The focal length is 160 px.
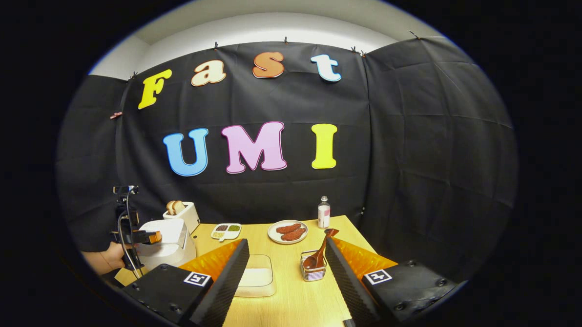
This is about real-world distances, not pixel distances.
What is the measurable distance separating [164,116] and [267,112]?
69.7 cm

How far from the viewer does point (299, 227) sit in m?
0.737

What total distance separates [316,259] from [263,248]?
288 millimetres

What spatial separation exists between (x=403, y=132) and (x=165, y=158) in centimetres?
150.1

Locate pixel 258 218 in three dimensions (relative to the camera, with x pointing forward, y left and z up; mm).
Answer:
(925, 208, -396)

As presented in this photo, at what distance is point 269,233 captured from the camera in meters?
0.698

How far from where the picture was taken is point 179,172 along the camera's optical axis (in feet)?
2.665

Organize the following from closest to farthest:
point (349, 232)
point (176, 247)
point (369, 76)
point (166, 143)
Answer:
point (176, 247) < point (349, 232) < point (166, 143) < point (369, 76)

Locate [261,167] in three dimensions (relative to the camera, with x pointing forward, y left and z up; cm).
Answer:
(89.4, 16.7, -2.5)

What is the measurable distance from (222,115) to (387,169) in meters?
1.087

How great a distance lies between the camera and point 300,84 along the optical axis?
2.869 feet

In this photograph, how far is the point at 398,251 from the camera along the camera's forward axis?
0.675m

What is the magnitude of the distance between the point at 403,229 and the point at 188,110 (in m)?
1.577

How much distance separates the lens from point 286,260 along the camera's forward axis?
19.87 inches

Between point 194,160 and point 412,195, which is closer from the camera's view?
point 412,195

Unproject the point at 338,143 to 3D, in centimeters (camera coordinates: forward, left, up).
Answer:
(95.0, -29.9, 14.8)

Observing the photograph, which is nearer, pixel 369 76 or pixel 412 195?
pixel 412 195

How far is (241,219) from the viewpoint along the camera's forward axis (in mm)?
913

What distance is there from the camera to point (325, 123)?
3.042 feet

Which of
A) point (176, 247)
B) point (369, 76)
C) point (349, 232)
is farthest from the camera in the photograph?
point (369, 76)

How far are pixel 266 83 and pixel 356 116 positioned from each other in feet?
2.073

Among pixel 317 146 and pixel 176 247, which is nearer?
pixel 176 247

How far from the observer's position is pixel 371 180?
3.240 feet
